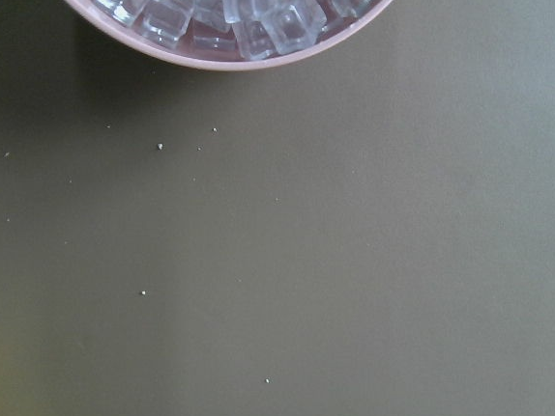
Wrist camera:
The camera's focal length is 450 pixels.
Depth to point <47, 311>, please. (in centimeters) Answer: 30.5 cm
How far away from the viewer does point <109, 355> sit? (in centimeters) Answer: 31.1 cm
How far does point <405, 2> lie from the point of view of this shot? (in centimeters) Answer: 29.0 cm
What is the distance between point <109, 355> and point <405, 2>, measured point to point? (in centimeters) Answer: 31.0 cm
